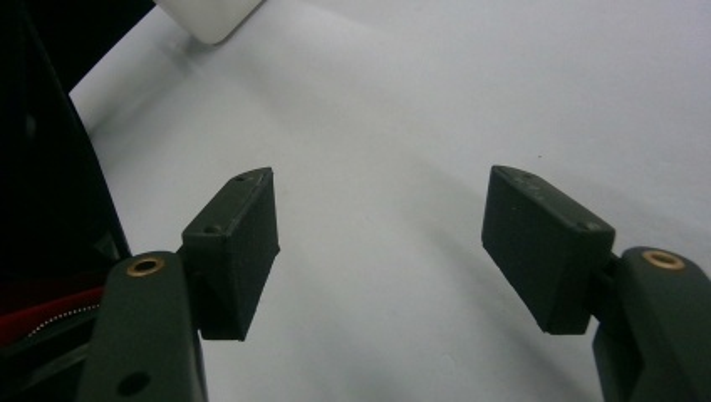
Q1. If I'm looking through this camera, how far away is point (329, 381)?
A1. 15 centimeters or so.

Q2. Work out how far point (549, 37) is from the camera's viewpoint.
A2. Roughly 18 centimeters from the viewpoint.

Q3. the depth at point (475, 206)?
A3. Point (475, 206) sits about 15 centimeters away.

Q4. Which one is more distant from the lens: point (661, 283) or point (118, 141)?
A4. The farther one is point (118, 141).

